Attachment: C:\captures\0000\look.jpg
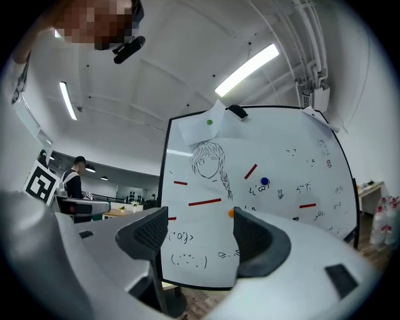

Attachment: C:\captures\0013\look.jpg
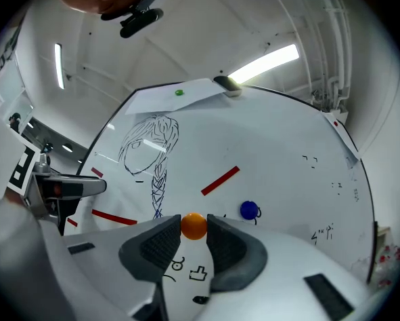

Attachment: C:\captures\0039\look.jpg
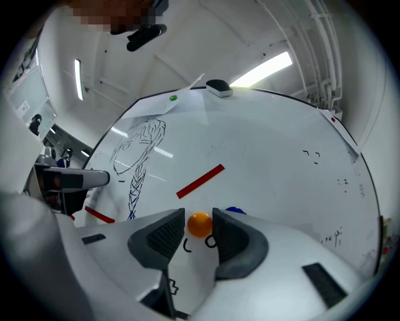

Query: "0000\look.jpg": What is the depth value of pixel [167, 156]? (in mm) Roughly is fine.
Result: 467 mm
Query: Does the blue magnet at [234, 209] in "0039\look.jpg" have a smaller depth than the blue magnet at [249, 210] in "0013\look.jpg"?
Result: yes
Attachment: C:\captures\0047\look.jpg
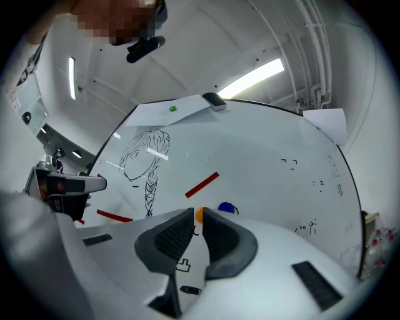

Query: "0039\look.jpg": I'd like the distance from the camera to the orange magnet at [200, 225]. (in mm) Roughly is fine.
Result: 105 mm
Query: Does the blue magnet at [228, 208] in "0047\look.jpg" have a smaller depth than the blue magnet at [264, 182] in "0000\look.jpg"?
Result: yes
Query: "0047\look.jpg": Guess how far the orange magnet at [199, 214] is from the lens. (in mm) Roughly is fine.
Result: 152 mm
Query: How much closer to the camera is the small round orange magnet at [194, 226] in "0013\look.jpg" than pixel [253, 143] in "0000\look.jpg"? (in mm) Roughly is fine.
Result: 293 mm
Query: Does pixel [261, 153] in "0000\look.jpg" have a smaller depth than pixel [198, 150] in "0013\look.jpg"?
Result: no
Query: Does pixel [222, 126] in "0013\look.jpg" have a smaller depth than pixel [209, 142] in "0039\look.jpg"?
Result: no
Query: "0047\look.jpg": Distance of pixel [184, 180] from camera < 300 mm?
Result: yes
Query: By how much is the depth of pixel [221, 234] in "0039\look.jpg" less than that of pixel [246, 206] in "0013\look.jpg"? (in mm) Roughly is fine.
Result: 61 mm
